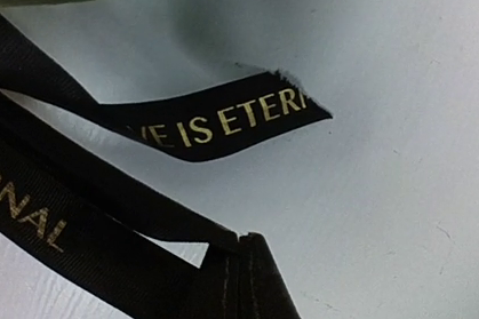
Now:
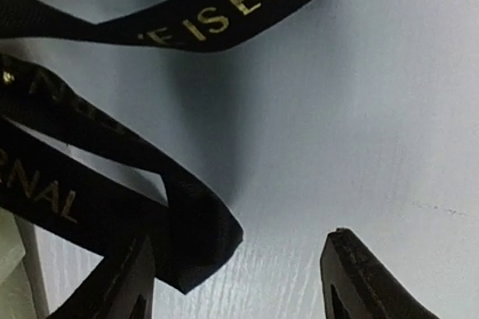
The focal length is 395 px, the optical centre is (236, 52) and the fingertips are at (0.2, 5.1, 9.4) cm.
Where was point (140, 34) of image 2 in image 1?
[142, 127]
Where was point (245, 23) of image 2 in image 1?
[224, 141]
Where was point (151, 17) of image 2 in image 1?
[153, 112]
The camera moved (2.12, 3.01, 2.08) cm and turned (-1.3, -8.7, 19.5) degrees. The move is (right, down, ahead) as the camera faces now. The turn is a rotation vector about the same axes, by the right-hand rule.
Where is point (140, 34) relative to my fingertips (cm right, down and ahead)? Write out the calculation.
Match in image 1: (142, 127)
Lens distortion: small
Corrected for the turn = (142, 127) rotated by (1.3, 8.7, -19.5) degrees = (231, 133)
Parallax in y = 133 - 34 = 99 px
Pixels from centre = 133 - 52 = 81 px
Depth = (focal length * move down - pixels from centre * move ahead) / parallax = (395 * 3.01 - 81 * 2.08) / 99 = (1188.95 - 168.48) / 99 = 1020.47 / 99 = 10.3 cm
Right of the camera = (x - centre x) * depth / focal length = (140 - 236) * 10.3 / 395 = -2.5 cm
Down from the camera = (y - centre y) * depth / focal length = (34 - 52) * 10.3 / 395 = -0.5 cm
Offset = (right, down, depth) - fingertips = (-2.5, -0.5, 10.3) - (0.2, 5.1, 9.4) = (-2.7, -5.6, 0.9) cm
Between the fingers? no
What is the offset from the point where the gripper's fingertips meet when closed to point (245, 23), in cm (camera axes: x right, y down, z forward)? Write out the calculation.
Match in image 1: (224, 141)
Lens distortion: small
Corrected for the turn = (224, 141) rotated by (1.3, 8.7, -19.5) degrees = (312, 122)
Parallax in y = 122 - 23 = 99 px
Pixels from centre = 122 - 52 = 70 px
Depth = (focal length * move down - pixels from centre * move ahead) / parallax = (395 * 3.01 - 70 * 2.08) / 99 = (1188.95 - 145.6) / 99 = 1043.35 / 99 = 10.5 cm
Right of the camera = (x - centre x) * depth / focal length = (245 - 236) * 10.5 / 395 = 0.2 cm
Down from the camera = (y - centre y) * depth / focal length = (23 - 52) * 10.5 / 395 = -0.8 cm
Offset = (right, down, depth) - fingertips = (0.2, -0.8, 10.5) - (0.2, 5.1, 9.4) = (0.0, -5.9, 1.1) cm
Between the fingers? no
